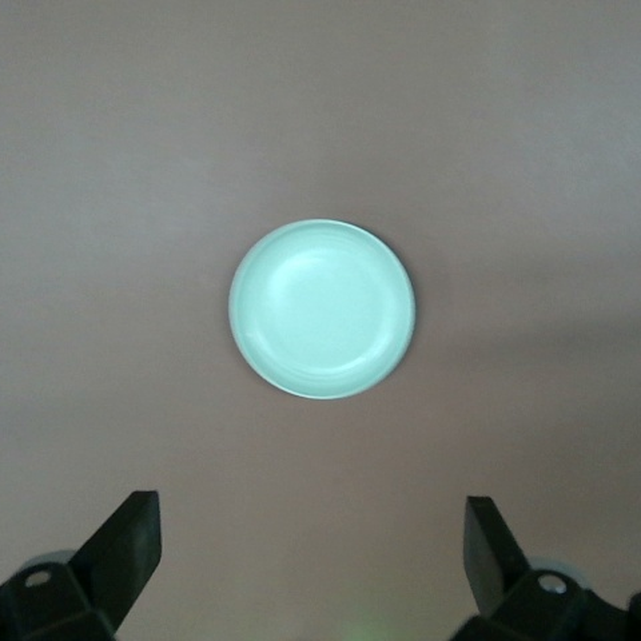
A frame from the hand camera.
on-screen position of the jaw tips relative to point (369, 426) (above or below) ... Below.
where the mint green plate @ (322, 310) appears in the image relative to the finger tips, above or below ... Above.
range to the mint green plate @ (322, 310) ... 59.1 cm.
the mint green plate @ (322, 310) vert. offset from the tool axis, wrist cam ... 4.2 cm up.
